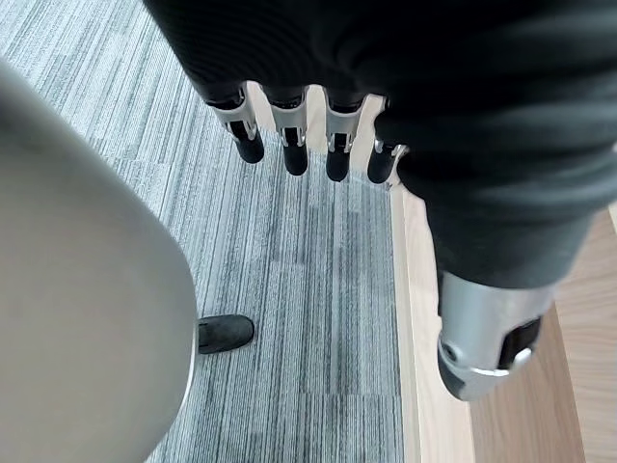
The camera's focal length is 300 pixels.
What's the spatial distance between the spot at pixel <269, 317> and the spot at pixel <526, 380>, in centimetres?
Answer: They're about 48 cm apart.
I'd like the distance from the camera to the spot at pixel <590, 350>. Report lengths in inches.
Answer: About 21 in from the camera.
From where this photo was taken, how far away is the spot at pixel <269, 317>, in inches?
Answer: 22 in from the camera.
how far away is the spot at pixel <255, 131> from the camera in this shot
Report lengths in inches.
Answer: Close to 6 in.
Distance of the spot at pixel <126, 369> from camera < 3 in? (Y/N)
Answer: N.
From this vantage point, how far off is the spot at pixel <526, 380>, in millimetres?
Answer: Estimated at 542 mm.
